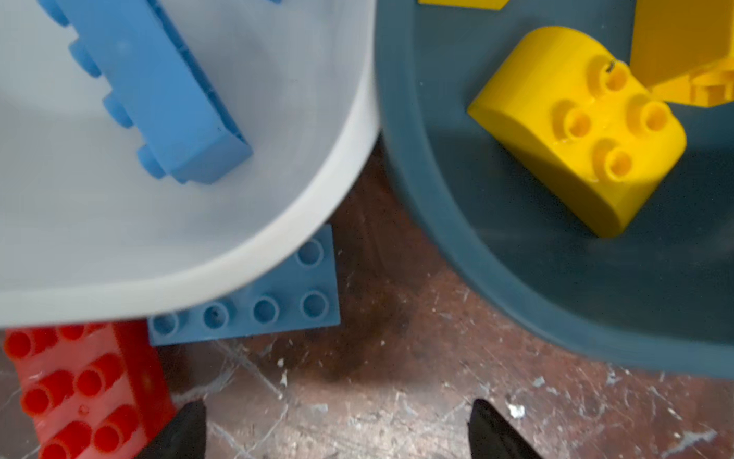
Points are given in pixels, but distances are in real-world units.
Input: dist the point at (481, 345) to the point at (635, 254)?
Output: 61 millimeters.
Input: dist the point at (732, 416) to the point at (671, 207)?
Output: 78 millimeters.
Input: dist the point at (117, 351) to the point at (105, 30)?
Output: 85 millimeters.
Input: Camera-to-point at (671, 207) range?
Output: 135 millimeters.
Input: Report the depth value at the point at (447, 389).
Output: 132 millimeters.
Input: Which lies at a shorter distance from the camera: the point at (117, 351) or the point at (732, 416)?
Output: The point at (117, 351).
